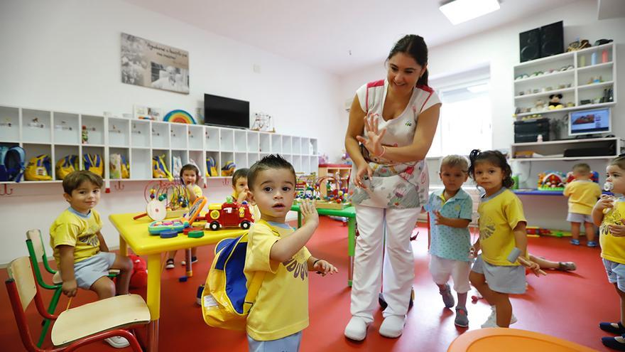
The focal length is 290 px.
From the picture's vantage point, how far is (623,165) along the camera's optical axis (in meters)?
1.44

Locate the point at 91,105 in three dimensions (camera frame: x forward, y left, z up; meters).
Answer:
(3.73, 2.88, 0.92)

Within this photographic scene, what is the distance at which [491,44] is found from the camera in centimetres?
504

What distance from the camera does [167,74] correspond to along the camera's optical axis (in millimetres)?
4414

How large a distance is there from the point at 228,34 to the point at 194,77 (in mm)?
1035

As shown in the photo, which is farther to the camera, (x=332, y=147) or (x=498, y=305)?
(x=332, y=147)

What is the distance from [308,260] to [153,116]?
4.10 m

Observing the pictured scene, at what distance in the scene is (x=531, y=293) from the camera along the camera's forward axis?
2307mm

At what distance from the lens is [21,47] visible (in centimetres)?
327

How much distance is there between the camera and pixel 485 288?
5.17ft

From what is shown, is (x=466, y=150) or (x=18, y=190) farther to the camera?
(x=466, y=150)

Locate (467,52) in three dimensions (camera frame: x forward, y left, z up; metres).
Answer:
(5.34, -2.90, 2.29)

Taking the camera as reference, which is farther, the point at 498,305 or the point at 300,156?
the point at 300,156

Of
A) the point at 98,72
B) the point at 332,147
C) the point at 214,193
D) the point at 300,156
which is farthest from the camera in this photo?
the point at 332,147

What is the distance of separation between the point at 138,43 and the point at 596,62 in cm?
653

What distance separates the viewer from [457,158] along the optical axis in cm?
180

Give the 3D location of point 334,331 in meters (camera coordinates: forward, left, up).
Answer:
(1.72, -0.13, -0.94)

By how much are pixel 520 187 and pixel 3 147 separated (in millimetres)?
6990

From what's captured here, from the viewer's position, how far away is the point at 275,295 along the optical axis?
0.94m

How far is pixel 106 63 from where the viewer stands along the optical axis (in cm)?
384

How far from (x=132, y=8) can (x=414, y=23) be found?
433 centimetres

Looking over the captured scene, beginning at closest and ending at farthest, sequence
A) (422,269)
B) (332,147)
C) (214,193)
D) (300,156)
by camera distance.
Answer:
(422,269) < (214,193) < (300,156) < (332,147)

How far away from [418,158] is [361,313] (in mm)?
924
